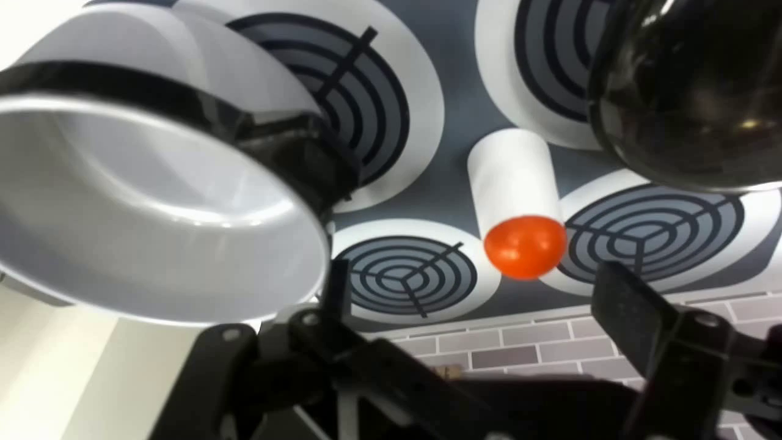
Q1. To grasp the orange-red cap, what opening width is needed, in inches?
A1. 1.1 inches.

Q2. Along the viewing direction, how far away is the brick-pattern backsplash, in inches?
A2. 11.7 inches.

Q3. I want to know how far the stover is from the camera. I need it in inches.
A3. 7.1 inches.

